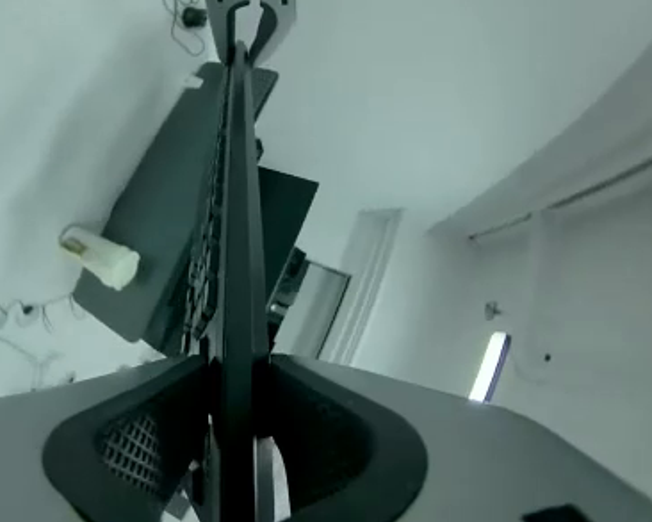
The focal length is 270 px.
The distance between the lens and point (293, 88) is 65 in.
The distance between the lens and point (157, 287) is 20 in.
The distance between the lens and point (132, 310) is 20 in.
